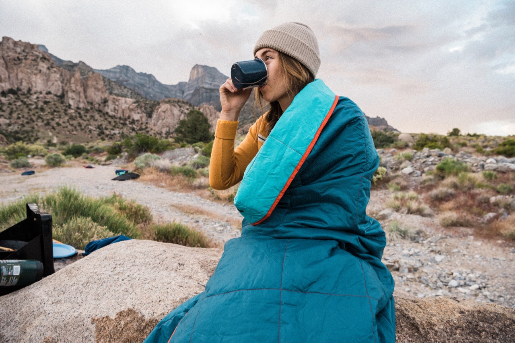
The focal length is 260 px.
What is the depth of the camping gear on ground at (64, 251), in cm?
280.9
